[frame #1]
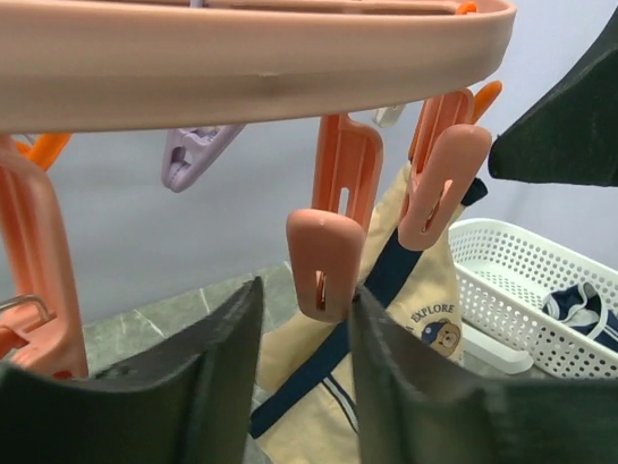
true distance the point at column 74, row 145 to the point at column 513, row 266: 27.0 inches.
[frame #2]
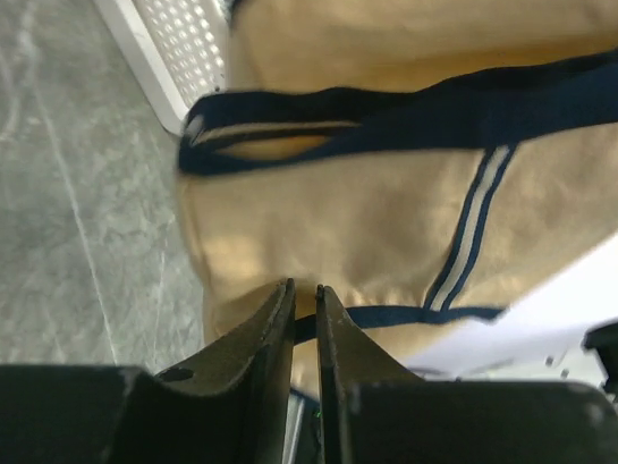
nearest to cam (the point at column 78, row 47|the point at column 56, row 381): The point at column 56, row 381.
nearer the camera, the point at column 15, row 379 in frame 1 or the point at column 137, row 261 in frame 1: The point at column 15, row 379 in frame 1.
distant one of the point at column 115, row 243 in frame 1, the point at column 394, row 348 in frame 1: The point at column 115, row 243 in frame 1.
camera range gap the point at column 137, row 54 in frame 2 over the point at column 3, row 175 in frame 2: 6.0 inches.
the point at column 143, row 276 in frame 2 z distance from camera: 13.2 inches.
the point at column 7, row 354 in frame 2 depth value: 8.5 inches.
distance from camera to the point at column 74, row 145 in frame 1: 17.8 inches.
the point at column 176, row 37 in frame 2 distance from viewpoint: 16.9 inches.
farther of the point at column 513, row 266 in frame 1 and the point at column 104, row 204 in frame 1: The point at column 513, row 266 in frame 1.
